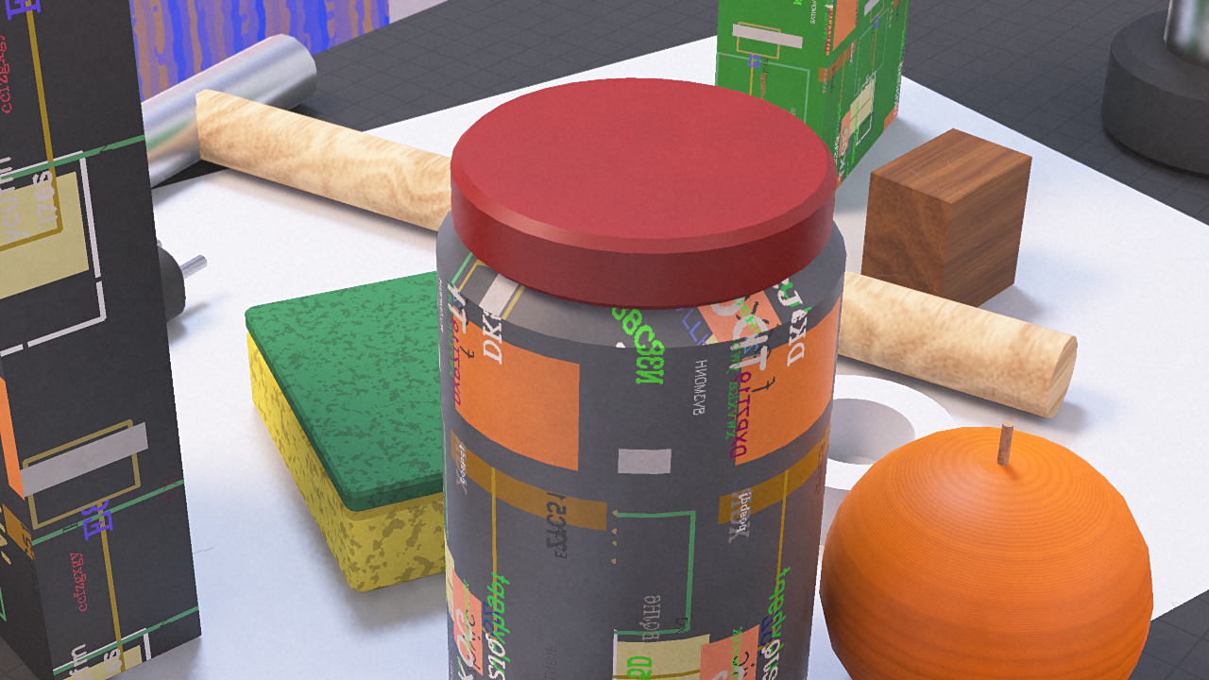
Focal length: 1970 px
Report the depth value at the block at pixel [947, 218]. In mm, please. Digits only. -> 588
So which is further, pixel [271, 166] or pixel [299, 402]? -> pixel [271, 166]
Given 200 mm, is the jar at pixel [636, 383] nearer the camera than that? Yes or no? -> No.
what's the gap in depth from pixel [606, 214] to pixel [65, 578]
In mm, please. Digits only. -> 81
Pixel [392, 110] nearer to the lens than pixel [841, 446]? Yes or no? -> No.
